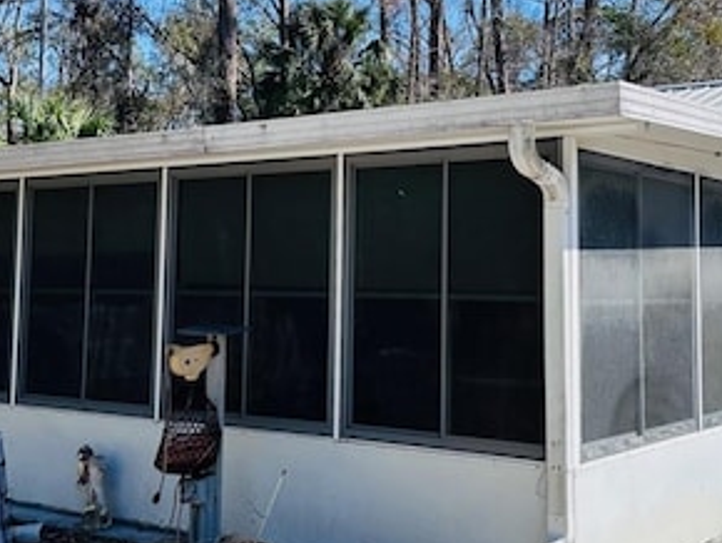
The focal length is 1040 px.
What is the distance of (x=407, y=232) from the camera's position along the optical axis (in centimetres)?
547

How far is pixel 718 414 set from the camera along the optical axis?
6.31 m

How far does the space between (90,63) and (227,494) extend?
2025 centimetres

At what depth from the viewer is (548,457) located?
4915 millimetres

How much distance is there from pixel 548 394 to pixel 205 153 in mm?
2398

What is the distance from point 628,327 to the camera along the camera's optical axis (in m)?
5.40

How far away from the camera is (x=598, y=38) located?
18876mm

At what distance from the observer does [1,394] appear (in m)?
7.46

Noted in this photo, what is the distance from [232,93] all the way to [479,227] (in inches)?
451

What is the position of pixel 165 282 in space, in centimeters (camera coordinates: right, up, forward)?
(-120, -6, 650)

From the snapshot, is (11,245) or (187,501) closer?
(187,501)

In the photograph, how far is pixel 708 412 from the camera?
20.4 feet

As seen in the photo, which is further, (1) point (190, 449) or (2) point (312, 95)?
(2) point (312, 95)

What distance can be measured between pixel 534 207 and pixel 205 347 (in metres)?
1.88

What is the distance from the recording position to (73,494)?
22.8 ft

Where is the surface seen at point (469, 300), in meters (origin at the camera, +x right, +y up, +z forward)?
(0.55, -0.14, 5.27)

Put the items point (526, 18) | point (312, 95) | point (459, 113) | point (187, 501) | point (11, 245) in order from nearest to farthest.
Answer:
1. point (459, 113)
2. point (187, 501)
3. point (11, 245)
4. point (312, 95)
5. point (526, 18)

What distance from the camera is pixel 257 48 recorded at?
17.4 m

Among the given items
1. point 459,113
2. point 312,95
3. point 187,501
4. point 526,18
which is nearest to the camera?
point 459,113

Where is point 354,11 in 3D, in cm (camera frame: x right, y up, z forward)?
(-9, 408, 1603)

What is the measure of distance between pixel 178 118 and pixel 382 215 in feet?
62.2

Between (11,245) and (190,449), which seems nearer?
(190,449)

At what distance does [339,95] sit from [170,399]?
35.2ft
